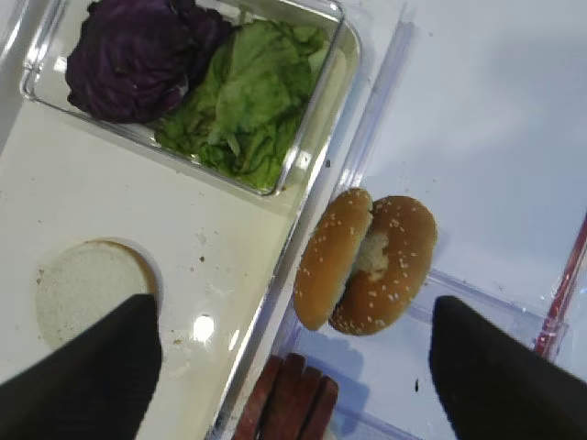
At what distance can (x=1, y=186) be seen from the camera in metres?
0.361

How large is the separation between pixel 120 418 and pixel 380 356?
256 mm

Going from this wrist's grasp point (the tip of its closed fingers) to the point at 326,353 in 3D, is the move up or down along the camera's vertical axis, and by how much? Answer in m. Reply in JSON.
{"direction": "down", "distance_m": 0.075}

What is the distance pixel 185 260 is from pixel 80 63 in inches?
6.29

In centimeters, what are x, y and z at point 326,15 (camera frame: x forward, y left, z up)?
(31.5, -2.1, 13.4)

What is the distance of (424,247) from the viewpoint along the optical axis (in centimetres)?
24.9

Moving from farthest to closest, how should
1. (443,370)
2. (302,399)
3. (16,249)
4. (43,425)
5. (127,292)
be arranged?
(16,249) → (127,292) → (302,399) → (443,370) → (43,425)

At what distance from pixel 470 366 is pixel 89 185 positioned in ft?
1.077

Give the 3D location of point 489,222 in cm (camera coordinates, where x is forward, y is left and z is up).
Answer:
(32.2, -13.8, -1.2)

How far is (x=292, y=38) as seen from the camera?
1.073 feet

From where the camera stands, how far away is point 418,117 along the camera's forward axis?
1.086 ft

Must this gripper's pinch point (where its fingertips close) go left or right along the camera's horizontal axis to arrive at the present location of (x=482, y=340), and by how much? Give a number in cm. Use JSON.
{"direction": "right", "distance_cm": 3.8}

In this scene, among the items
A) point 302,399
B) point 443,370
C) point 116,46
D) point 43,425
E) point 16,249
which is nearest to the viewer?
point 43,425

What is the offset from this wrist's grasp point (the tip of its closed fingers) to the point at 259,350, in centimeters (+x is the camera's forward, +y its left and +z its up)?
(21.3, 2.7, -7.4)

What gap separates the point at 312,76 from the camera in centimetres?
31.5

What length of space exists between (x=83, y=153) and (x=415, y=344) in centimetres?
29.1

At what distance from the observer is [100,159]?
1.159 ft

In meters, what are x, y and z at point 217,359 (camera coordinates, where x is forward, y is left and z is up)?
(0.334, 0.058, -0.114)

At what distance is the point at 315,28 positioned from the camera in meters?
0.319

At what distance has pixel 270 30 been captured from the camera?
0.318 meters

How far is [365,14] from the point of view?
0.339 m

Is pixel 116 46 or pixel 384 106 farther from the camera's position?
pixel 384 106

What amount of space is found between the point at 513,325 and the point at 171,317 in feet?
0.810

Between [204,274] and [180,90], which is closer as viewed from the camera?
[180,90]

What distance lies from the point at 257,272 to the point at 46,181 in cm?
18.4

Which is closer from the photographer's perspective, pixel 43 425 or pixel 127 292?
pixel 43 425

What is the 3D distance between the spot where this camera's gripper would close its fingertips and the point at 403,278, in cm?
13.6
